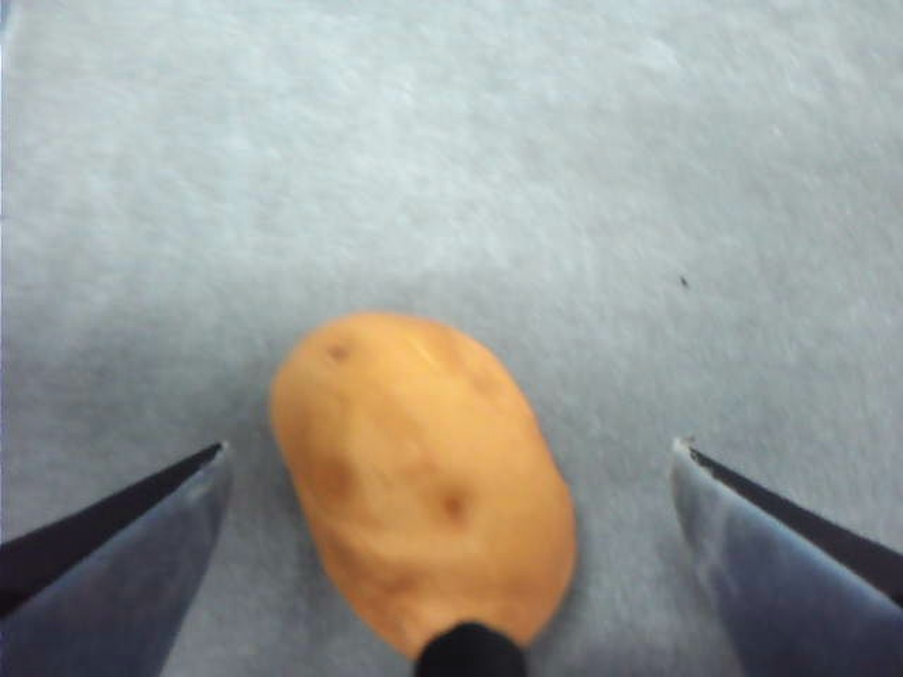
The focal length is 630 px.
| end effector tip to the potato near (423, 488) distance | 0.010 m |
